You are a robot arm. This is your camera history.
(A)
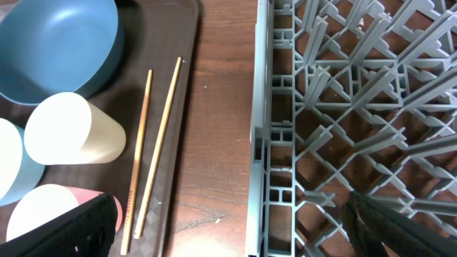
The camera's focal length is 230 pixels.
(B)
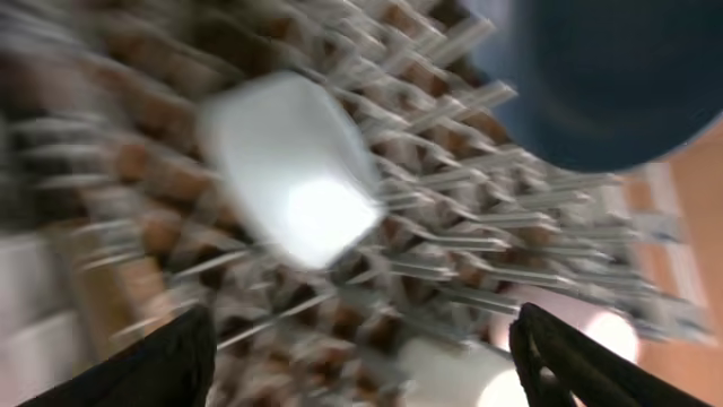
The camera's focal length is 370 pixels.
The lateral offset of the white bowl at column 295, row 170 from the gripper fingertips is 3 centimetres to the left.
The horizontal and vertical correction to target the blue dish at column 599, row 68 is 16 centimetres to the right and 5 centimetres up.
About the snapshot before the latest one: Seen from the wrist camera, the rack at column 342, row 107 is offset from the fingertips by 13 centimetres to the right.
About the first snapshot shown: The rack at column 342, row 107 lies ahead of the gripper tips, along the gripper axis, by 18 centimetres.
